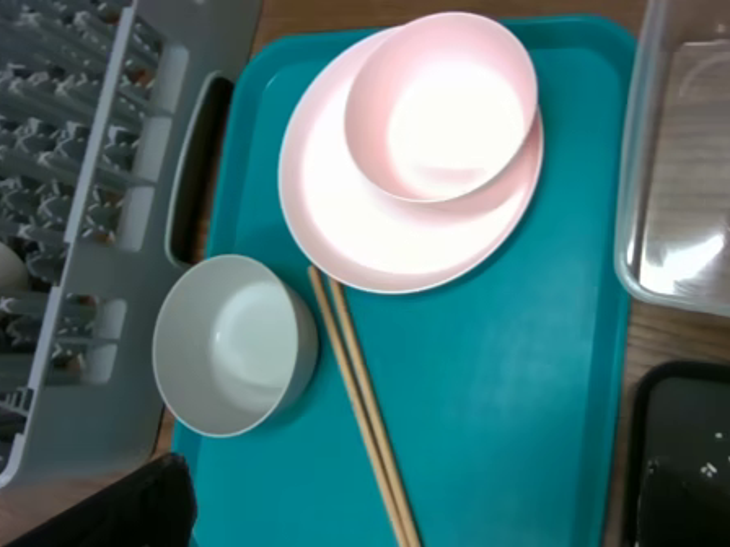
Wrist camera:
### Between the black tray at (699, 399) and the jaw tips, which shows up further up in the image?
the black tray at (699, 399)

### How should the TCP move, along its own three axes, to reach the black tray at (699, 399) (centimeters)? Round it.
right 16 cm, down 11 cm, forward 17 cm

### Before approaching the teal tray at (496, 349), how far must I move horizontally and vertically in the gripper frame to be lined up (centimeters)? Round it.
right 5 cm, down 10 cm

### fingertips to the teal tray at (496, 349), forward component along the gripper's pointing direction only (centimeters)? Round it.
22 cm

